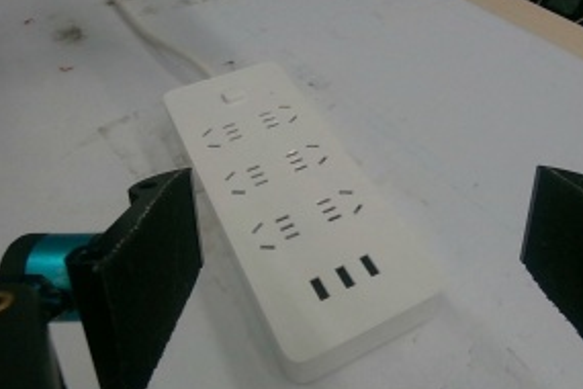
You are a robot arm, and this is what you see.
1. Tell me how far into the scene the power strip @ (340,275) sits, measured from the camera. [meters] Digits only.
0.216
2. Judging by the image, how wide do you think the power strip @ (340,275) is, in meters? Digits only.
0.083
